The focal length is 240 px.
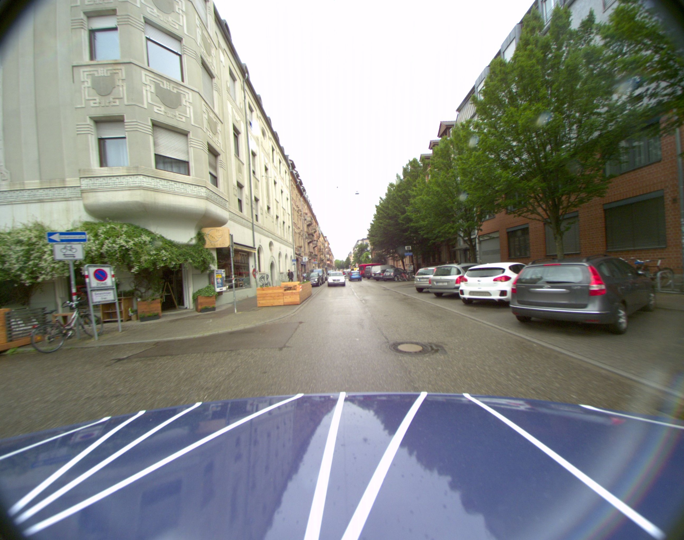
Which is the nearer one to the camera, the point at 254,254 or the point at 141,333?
the point at 141,333

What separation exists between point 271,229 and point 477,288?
18.3m

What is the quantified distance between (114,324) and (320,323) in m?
7.79

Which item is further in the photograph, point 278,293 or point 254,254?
point 254,254

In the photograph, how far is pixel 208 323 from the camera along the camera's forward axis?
27.5ft

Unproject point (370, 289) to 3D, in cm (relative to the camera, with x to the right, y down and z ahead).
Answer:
(225, 140, 2003)

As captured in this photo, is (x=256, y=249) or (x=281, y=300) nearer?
(x=281, y=300)

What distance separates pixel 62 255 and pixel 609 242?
22.2 meters

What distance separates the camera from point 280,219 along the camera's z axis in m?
25.6

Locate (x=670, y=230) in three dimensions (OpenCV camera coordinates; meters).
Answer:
(13.69, -1.77, 10.05)

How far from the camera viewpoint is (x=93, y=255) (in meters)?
7.60

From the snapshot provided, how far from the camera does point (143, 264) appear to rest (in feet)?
26.9

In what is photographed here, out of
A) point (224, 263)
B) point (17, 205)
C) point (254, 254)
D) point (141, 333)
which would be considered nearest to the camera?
point (141, 333)

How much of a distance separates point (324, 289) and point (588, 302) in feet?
56.6

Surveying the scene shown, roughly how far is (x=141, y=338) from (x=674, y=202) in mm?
20392

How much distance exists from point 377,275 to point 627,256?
20686 mm

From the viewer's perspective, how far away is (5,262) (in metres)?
7.62

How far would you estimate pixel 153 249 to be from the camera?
27.9ft

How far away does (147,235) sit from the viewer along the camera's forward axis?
350 inches

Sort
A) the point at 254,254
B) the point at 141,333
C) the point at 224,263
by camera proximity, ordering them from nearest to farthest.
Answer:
the point at 141,333, the point at 254,254, the point at 224,263

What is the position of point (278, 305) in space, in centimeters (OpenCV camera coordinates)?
(-296, 150, 1103)

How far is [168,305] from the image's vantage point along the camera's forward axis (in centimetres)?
1348

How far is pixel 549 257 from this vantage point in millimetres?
16158
